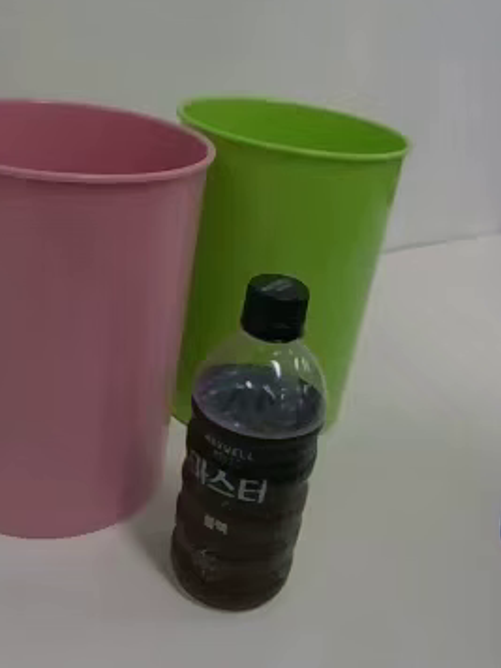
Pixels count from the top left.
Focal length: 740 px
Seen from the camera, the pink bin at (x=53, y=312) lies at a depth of 36.1 centimetres.
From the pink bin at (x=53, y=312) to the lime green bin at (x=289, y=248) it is 17.0 centimetres.
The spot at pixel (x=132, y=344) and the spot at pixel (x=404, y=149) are 24.5 centimetres apart.
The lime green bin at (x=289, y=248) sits 47.1 centimetres from the camera.
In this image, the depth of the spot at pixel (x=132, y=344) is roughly 39.3 centimetres.
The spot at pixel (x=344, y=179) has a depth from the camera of 45.2 centimetres.
